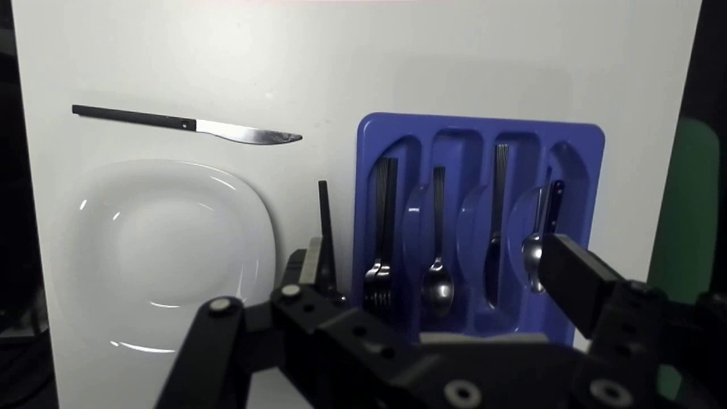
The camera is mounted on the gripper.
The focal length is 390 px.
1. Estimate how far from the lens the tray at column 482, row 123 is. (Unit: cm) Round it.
40 cm
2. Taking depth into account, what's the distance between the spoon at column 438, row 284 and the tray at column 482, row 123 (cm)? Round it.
19 cm
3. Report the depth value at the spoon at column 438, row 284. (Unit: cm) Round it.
46 cm
